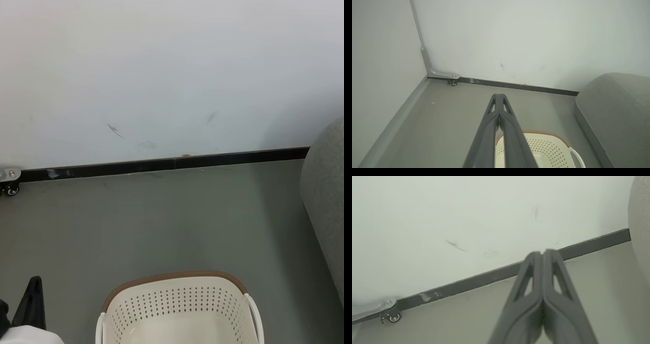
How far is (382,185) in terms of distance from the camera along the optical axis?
2.504ft

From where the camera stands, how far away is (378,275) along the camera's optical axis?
3.159ft

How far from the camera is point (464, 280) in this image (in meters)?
0.942

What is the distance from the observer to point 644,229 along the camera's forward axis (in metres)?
0.441

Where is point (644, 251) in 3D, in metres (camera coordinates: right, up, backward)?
(0.245, 0.014, -0.457)

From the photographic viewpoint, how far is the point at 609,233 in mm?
786

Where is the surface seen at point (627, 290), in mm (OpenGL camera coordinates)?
(319, -78, -676)

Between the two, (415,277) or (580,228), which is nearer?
(580,228)

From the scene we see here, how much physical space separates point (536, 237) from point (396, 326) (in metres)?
0.559

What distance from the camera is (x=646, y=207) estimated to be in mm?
426

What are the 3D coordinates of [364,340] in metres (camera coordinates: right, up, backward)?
(-0.462, -0.275, -0.993)

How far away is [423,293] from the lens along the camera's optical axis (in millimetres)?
992

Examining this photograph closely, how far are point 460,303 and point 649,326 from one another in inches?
22.37

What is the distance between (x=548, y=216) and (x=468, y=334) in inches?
15.80

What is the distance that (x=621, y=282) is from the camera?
706 millimetres

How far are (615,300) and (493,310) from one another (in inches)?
13.86

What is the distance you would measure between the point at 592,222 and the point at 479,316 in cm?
42.5

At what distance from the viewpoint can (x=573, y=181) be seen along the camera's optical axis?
70.1cm

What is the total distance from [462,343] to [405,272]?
318 millimetres
